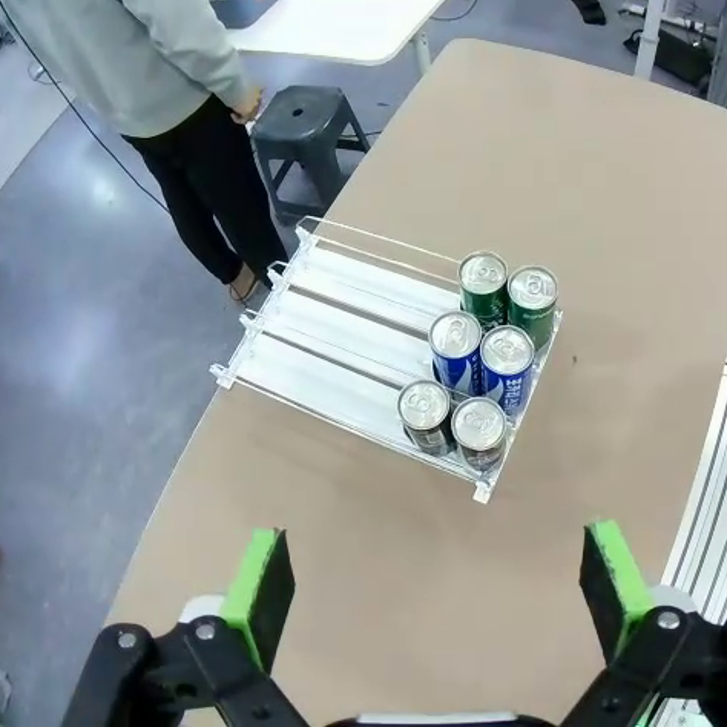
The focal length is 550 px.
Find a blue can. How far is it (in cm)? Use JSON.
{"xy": [508, 347], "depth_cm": 52.3}
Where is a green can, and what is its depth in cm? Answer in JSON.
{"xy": [532, 286], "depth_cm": 54.8}
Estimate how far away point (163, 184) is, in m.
1.262
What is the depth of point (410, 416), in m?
0.525
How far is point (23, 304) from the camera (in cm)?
193.9
